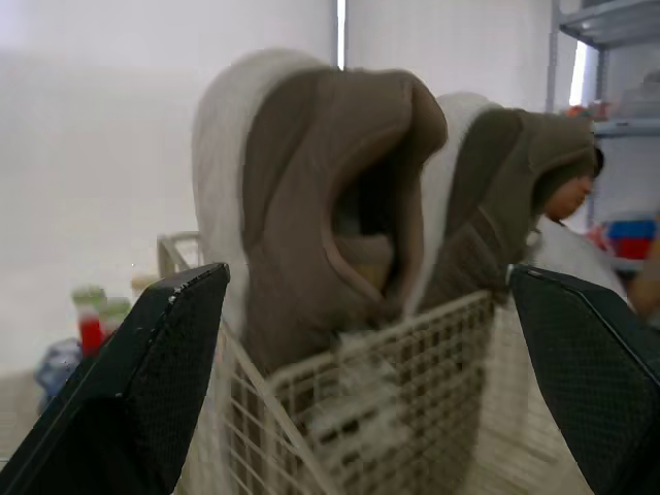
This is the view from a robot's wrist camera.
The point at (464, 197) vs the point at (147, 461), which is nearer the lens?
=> the point at (147, 461)
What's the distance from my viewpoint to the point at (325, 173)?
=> Maybe 6.0 in.
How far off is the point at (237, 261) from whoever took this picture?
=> That's 7.0 in.
